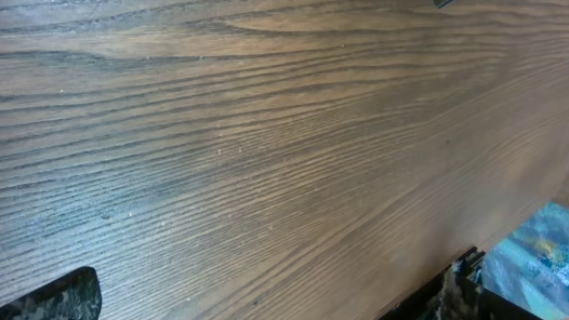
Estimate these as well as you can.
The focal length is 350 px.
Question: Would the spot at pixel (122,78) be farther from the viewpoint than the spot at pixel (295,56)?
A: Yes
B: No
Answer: B: No

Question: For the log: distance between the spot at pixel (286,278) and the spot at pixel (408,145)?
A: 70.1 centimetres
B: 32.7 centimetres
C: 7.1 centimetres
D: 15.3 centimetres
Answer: D: 15.3 centimetres

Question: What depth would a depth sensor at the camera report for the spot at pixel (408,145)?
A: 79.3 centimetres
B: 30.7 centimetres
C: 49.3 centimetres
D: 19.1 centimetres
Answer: B: 30.7 centimetres

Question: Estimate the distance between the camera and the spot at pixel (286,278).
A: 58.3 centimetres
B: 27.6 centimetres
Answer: B: 27.6 centimetres

